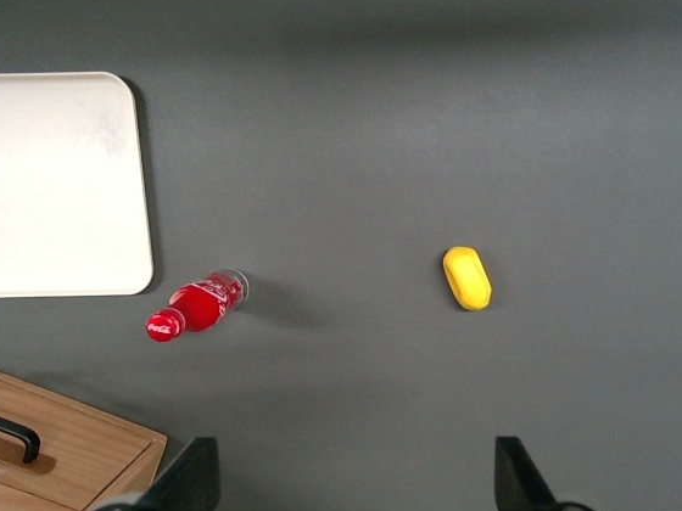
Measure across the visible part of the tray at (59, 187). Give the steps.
Physical size ≈ 27.1 cm
Edges: (66, 73), (70, 296)
Apparent size = √((70 - 66)² + (296 - 73)²) = 223 px
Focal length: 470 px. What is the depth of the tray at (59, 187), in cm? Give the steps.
Depth = focal length · physical size / apparent size = 470 · 27.1 / 223 = 57.1 cm
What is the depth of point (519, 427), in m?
0.63
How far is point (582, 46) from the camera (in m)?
0.55
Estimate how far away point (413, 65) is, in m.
0.55
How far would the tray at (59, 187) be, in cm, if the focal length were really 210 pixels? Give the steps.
Depth = focal length · physical size / apparent size = 210 · 27.1 / 223 = 25.5 cm
